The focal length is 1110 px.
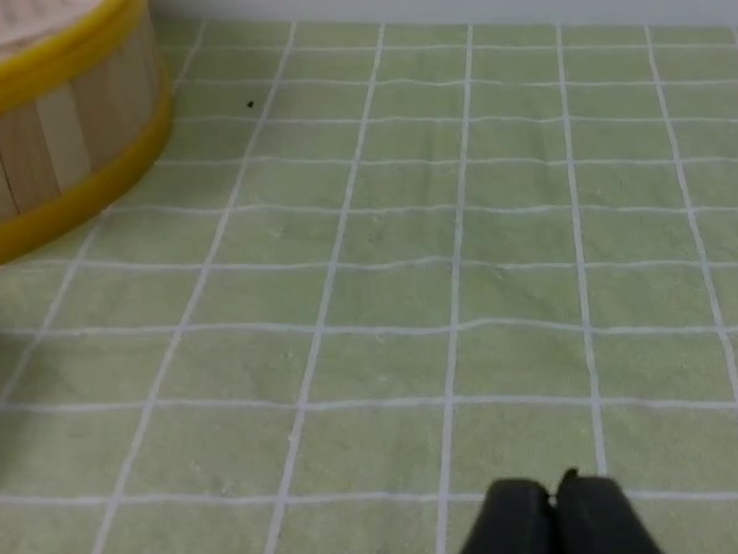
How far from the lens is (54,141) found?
442mm

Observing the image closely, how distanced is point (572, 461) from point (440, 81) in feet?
0.878

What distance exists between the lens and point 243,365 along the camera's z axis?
15.03 inches

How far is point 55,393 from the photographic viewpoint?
378 millimetres

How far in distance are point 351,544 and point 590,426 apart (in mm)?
85

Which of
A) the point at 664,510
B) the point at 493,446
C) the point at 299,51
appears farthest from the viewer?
the point at 299,51

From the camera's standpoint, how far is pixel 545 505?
105mm

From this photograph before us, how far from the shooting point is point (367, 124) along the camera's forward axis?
1.698 feet

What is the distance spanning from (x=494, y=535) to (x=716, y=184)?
0.387 meters

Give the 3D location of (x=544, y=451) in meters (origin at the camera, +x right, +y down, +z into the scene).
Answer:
(0.054, 0.054, 0.337)

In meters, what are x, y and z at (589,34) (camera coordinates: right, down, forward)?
(0.118, -0.130, 0.586)

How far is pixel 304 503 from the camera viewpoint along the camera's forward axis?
1.080 ft

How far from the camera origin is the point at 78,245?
1.474 ft

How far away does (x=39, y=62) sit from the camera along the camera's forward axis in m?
0.427

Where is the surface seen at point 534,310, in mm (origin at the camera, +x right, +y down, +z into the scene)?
(59, 12, 394)

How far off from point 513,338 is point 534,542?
11.29 inches

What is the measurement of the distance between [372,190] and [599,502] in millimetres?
370

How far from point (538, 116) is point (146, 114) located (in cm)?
17.5

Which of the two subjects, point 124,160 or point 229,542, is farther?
point 124,160

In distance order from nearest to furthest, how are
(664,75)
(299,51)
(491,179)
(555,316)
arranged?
(555,316)
(491,179)
(664,75)
(299,51)

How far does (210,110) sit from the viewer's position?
535mm

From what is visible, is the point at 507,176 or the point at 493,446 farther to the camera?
the point at 507,176

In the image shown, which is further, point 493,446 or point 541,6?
point 541,6
